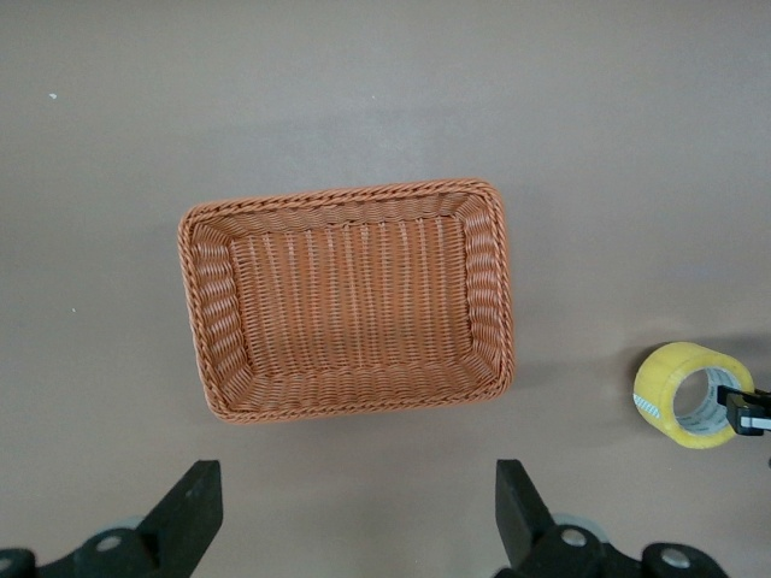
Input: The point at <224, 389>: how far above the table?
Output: 5.5 centimeters
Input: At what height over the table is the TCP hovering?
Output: 39.6 centimeters
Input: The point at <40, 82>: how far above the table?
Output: 0.0 centimeters
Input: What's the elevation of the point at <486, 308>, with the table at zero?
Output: 3.3 centimeters
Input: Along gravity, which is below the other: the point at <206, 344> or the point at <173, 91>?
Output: The point at <173, 91>
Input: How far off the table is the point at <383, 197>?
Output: 5.6 centimeters
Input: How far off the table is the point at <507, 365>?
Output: 6.2 centimeters
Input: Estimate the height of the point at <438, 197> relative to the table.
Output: 3.9 centimeters
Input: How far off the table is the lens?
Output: 54.9 centimeters
